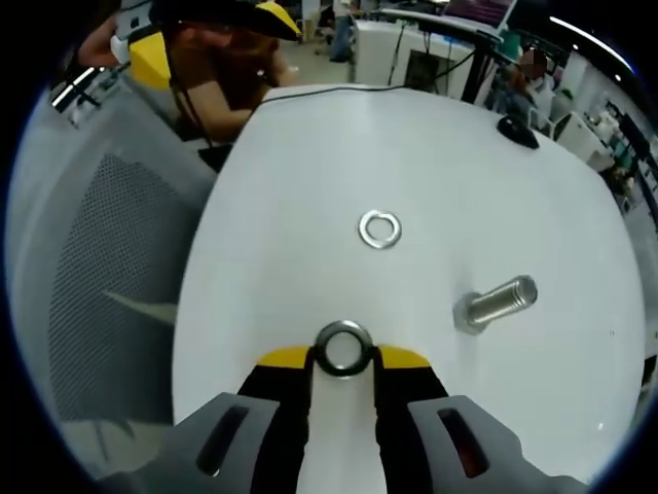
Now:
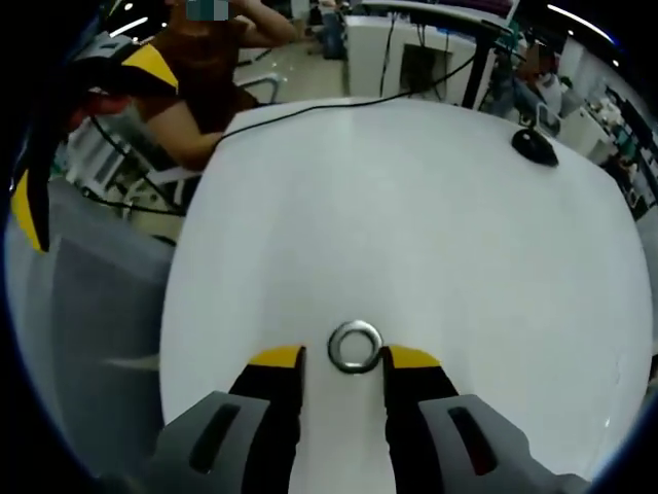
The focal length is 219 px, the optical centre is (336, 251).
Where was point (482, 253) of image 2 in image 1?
[473, 189]
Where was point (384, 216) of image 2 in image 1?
[398, 158]
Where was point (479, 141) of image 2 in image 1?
[471, 124]
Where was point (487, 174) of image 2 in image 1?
[476, 144]
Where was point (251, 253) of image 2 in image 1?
[295, 174]
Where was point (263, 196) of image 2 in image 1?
[303, 140]
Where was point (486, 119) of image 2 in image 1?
[480, 111]
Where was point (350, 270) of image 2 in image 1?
[375, 185]
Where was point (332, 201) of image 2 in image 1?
[359, 146]
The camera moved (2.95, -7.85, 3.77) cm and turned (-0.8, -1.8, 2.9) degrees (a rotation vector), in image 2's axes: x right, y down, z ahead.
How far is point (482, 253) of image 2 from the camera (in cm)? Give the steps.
In image 1: (473, 189)
Lens distortion: too large to triangulate
Depth by eye: about 15.1 cm
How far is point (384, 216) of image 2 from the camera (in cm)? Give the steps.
In image 1: (398, 158)
Lens distortion: too large to triangulate
Depth by eye: about 17.1 cm
